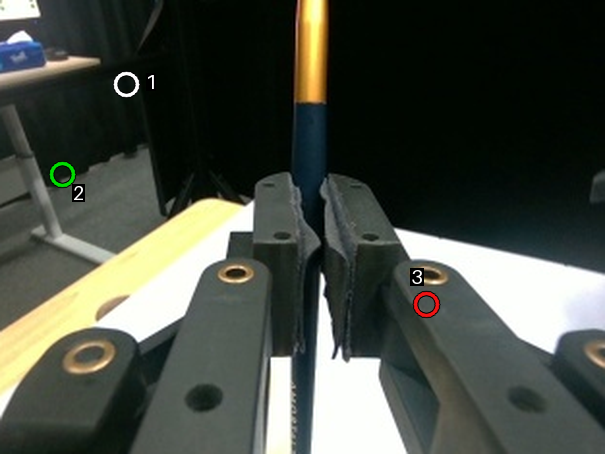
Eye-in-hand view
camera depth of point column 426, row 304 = 7 cm
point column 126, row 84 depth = 247 cm
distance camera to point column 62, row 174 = 224 cm
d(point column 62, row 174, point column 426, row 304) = 257 cm
